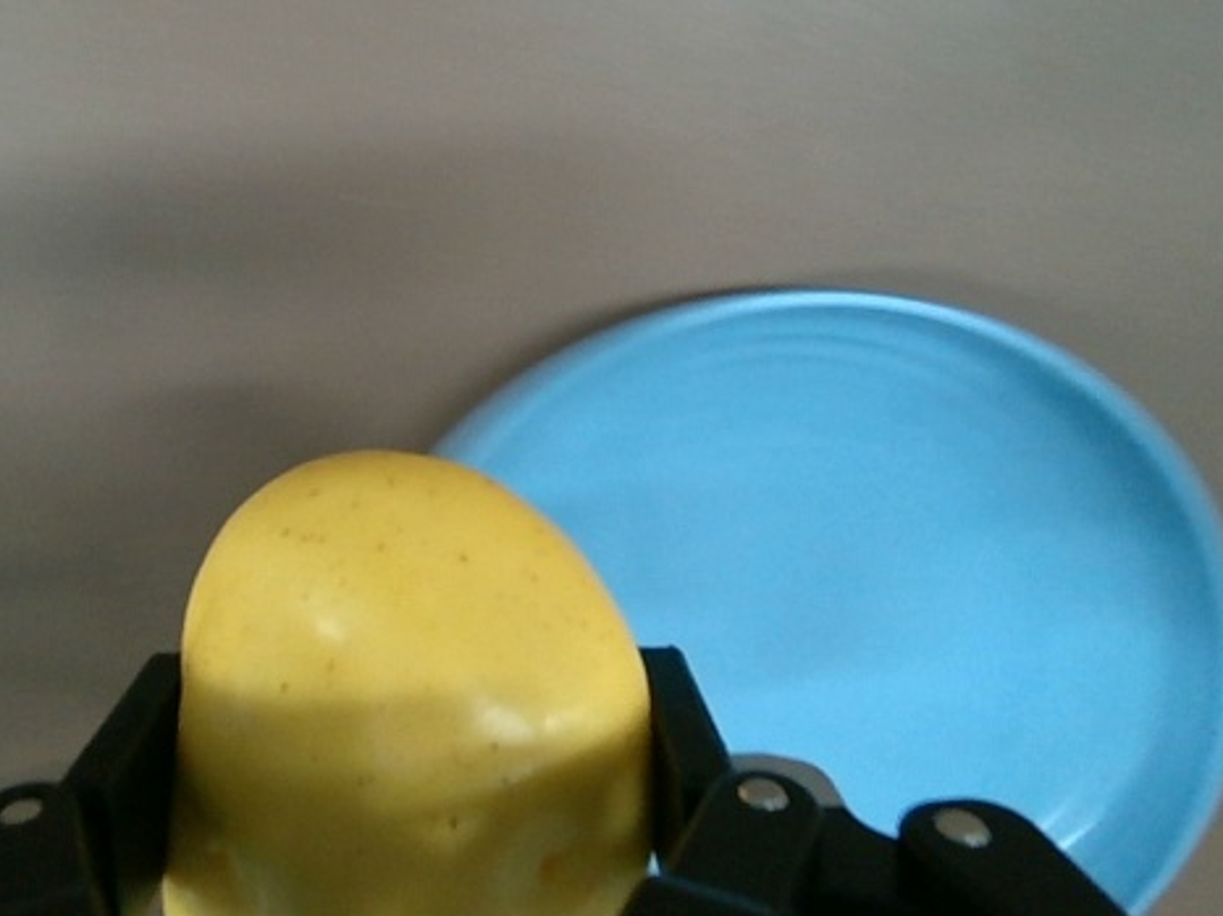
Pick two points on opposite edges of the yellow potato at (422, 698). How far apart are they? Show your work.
True size ≈ 6.3 cm
Edge pixels: (182, 698), (646, 698)
Apparent size = 646 − 182 = 464 px
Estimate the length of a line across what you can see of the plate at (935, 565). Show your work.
True size ≈ 11.1 cm
Edge pixels: (760, 751), (992, 322)
Apparent size = √((992 − 760)² + (751 − 322)²) = 488 px
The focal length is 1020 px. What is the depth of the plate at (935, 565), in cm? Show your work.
Depth = focal length × true size / apparent size = 1020 × 11.1 / 488 = 23.2 cm
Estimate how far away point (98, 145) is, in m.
0.224
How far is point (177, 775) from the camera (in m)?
0.139
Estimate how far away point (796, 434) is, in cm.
22.0
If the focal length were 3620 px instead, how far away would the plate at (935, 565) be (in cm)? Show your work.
Depth = focal length × true size / apparent size = 3620 × 11.1 / 488 = 82.3 cm
